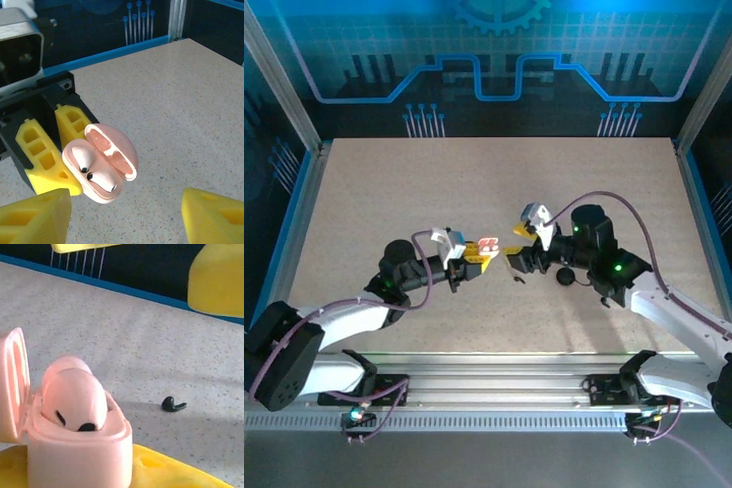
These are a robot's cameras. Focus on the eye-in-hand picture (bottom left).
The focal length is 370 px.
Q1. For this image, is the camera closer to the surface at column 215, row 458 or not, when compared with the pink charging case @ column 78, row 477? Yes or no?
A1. No.

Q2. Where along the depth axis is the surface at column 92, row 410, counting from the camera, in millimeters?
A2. About 68 millimeters.

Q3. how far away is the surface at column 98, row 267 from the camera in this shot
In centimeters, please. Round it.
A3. About 74 centimeters.

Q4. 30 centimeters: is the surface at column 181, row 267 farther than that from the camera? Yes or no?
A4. Yes.

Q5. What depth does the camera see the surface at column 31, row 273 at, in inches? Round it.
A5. About 27 inches.

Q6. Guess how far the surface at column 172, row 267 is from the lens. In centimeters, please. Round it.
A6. About 70 centimeters.

